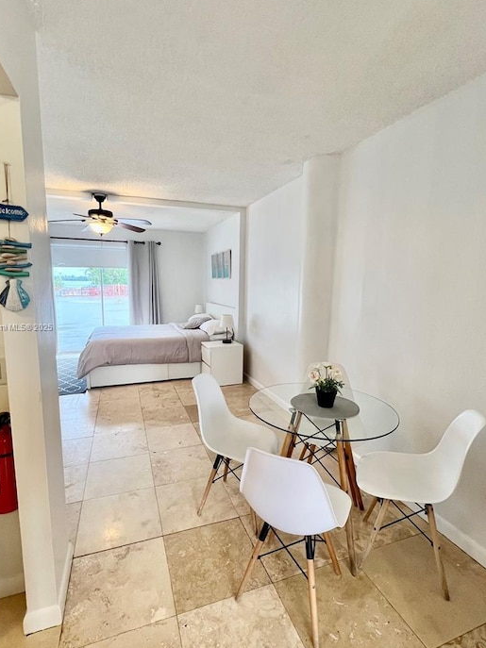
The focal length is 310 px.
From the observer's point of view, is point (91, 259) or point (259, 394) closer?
point (259, 394)

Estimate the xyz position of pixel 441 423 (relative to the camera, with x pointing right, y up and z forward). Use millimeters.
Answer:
(1197, -609, 1932)

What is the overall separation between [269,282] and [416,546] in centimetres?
290

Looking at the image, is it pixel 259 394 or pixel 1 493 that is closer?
pixel 1 493

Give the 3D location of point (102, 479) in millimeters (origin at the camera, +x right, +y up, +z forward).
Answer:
(-1068, -1182, 2307)

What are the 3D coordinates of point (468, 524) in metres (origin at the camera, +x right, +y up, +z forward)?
(1.26, -1.13, 1.79)

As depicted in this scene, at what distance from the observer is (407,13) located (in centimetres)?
131

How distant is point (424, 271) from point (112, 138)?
2453mm

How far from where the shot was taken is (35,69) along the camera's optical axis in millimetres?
1348

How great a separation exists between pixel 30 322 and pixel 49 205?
12.9 feet

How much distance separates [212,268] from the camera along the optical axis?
6117 mm

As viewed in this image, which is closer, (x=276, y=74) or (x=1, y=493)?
(x=1, y=493)

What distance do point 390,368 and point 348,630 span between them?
1.49 m

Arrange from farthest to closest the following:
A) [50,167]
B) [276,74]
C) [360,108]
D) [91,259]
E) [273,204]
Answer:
[91,259], [273,204], [50,167], [360,108], [276,74]

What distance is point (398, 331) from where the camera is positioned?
7.20 feet

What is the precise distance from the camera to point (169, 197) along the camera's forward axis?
4.07 m

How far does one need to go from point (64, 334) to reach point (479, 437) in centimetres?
700

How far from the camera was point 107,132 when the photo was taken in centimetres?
232

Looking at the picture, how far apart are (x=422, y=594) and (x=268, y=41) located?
8.89 ft

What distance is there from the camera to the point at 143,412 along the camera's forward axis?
3.52m

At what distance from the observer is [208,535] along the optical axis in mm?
1830

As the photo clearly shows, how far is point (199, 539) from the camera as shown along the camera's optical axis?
5.91ft

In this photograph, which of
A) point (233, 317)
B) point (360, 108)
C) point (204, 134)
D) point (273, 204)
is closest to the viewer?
point (360, 108)
